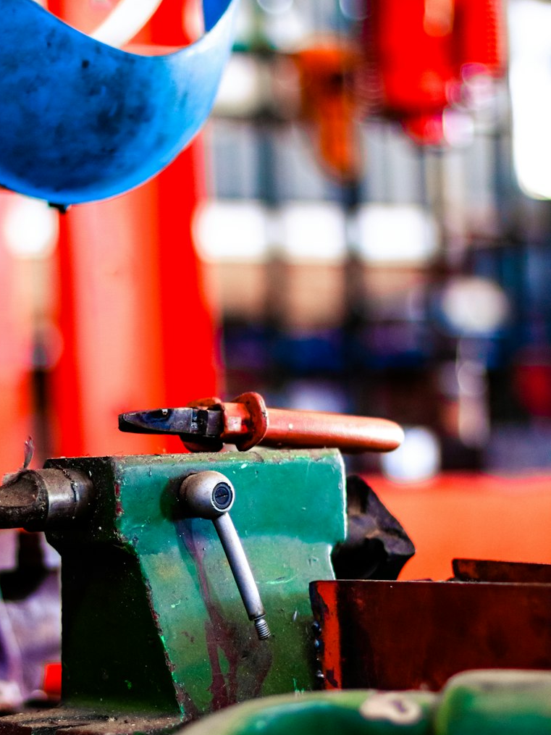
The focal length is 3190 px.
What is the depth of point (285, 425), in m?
1.997
